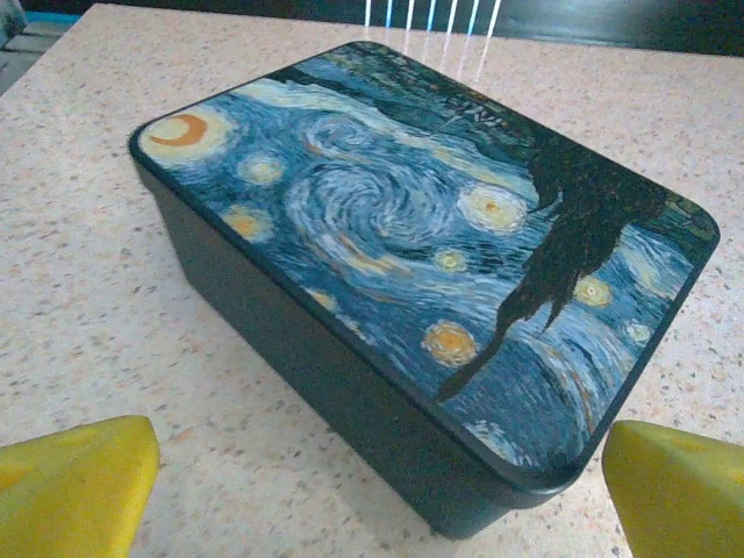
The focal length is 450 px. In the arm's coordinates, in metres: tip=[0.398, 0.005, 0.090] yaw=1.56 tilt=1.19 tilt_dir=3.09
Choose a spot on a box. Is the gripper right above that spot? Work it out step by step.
Box: at (395, 233)
Going straight down, the gripper lands at: (356, 530)
Gap right in the image ≈ 0.006 m
Gap up in the image ≈ 0.065 m
Image right, in the arm's axes = (cos(yaw), sin(yaw)) = (cos(1.56), sin(1.56)) = (0.011, 1.000)
Image up, in the arm's axes = (-sin(yaw), cos(yaw)) = (-1.000, 0.011)
Move = gap right × image right + gap up × image up = 0.006 × (0.011, 1.000) + 0.065 × (-1.000, 0.011) = (-0.065, 0.007) m
Target = tip + move = (0.398, 0.005) + (-0.065, 0.007) = (0.333, 0.012) m
Length of the move = √((-0.065)² + 0.007²) = 0.065 m
Lined up (within 0.02 m)? 0.065 ≥ 0.02, so no
